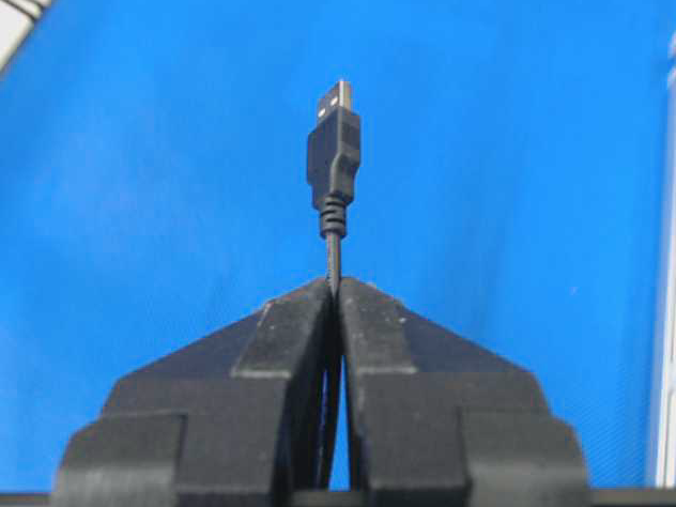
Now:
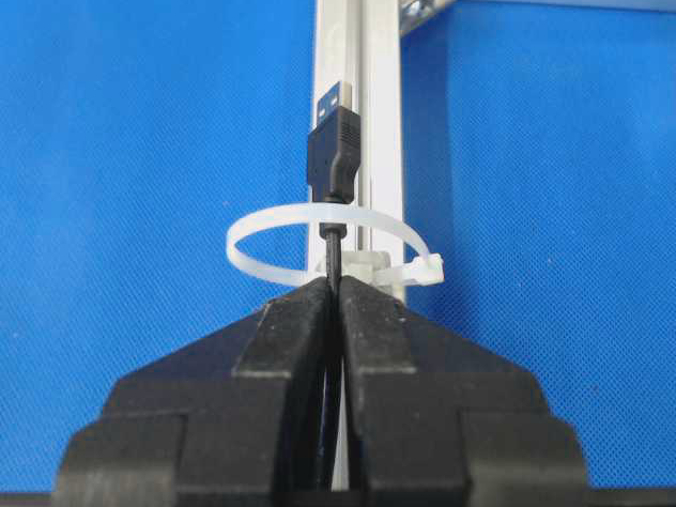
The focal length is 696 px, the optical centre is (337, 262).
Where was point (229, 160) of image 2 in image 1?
[581, 250]
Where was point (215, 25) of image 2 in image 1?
[569, 110]
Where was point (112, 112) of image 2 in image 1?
[470, 180]
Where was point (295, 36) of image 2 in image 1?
[648, 136]
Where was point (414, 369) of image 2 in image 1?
on the gripper
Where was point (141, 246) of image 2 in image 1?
[495, 320]
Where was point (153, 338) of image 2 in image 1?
hidden
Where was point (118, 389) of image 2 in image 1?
on the gripper
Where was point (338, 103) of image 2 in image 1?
moved
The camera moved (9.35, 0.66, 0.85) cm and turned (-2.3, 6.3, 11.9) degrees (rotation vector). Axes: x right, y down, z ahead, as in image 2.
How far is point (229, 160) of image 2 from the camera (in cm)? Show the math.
In image 1: (581, 250)
Lens distortion: small
Corrected for the turn = (581, 250) rotated by (2.3, -6.3, -11.9) degrees = (489, 182)
Shift in x = 489 - 229 = 260 px
Pixels from centre = 489 - 337 = 152 px
Depth = (focal length * move right - pixels from centre * move ahead) / shift = (696 * 9.35 - 152 * 0.85) / 260 = (6507.6 - 129.2) / 260 = 6378.4 / 260 = 24.5 cm
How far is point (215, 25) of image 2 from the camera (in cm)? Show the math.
In image 1: (569, 110)
Lens distortion: small
Corrected for the turn = (569, 110) rotated by (2.3, -6.3, -11.9) degrees = (451, 49)
Shift in x = 451 - 215 = 236 px
Pixels from centre = 451 - 337 = 114 px
Depth = (focal length * move right - pixels from centre * move ahead) / shift = (696 * 9.35 - 114 * 0.85) / 236 = (6507.6 - 96.9) / 236 = 6410.7 / 236 = 27.2 cm
